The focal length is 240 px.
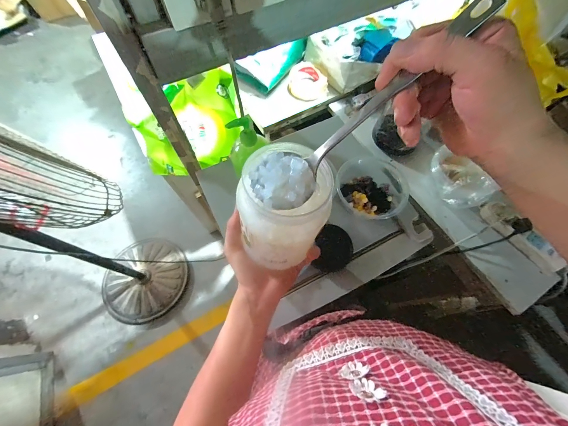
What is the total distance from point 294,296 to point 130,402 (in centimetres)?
122.4

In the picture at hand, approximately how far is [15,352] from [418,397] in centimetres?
151.4

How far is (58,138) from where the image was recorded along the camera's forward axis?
1630 millimetres

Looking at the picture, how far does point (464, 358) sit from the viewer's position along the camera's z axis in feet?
0.79

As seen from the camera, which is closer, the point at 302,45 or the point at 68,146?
the point at 302,45

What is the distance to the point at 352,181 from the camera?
1.717 ft

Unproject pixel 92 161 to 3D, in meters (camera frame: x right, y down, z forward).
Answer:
(-1.202, -0.320, 1.529)

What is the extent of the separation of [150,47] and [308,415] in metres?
0.48

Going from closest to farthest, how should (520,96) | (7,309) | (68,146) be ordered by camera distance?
(520,96)
(7,309)
(68,146)

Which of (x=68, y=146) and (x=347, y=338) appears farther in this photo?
(x=68, y=146)

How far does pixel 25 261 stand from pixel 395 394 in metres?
1.77

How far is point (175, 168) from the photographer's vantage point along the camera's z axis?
675 mm

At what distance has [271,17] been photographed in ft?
1.30

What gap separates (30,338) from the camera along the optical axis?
1116mm

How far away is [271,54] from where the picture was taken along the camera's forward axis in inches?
27.82

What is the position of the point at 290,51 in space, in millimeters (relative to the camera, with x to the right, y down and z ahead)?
(19, -471, 714)

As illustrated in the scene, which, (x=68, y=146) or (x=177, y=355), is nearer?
(x=177, y=355)

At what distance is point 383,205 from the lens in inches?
19.85

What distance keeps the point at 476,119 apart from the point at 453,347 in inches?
9.33

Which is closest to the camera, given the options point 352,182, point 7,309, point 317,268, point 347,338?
point 347,338

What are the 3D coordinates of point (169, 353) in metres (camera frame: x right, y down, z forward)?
(-0.568, 0.697, 1.215)

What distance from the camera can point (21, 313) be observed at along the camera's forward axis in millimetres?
1160

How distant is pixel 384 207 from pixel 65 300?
1.57 m
